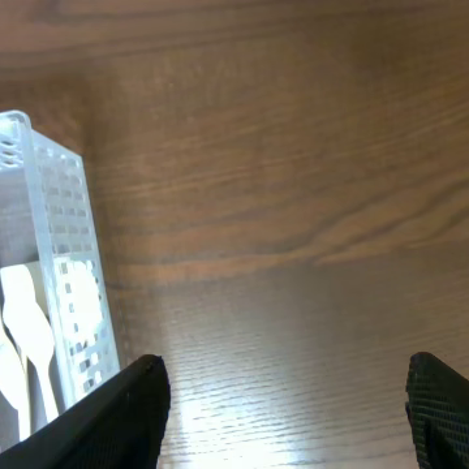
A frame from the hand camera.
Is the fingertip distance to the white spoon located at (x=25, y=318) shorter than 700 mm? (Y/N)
Y
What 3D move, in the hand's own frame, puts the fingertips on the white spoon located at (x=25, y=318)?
left 205 mm / down 130 mm / forward 203 mm
